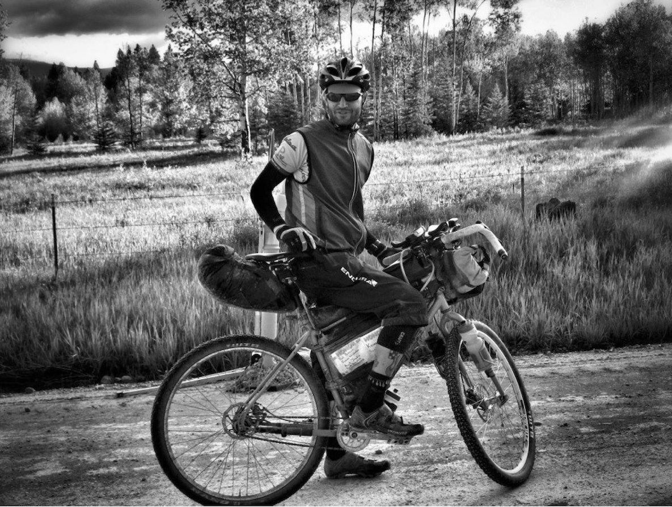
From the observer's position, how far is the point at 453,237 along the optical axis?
341 cm

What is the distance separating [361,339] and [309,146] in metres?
1.00

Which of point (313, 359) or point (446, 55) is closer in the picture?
point (313, 359)

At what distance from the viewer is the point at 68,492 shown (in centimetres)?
363

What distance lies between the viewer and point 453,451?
4.06 meters

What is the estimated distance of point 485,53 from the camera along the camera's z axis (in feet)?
177

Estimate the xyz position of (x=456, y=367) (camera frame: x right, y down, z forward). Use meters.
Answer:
(0.60, 0.57, 3.42)

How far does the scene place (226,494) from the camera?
3.36 m

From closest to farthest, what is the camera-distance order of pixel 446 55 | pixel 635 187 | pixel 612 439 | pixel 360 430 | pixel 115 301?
pixel 360 430 < pixel 612 439 < pixel 115 301 < pixel 635 187 < pixel 446 55

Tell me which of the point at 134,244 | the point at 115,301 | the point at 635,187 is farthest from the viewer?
the point at 635,187

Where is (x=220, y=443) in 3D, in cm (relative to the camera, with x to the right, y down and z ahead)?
(-68, 112, 401)

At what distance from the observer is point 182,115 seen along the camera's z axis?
5634 centimetres

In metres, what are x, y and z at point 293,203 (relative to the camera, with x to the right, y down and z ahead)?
(-0.22, -0.26, 3.51)

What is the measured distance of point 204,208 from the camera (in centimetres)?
1569

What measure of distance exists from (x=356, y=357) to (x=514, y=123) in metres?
63.7

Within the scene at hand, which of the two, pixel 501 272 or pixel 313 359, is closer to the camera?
pixel 313 359

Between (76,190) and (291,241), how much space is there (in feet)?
75.9

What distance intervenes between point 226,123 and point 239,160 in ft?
25.5

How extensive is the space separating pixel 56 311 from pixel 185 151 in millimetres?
41686

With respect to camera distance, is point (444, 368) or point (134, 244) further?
point (134, 244)

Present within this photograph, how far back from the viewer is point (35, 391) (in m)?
5.59

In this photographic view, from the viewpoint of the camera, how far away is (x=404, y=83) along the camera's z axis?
5225 centimetres

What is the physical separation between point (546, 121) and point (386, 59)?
17888 mm
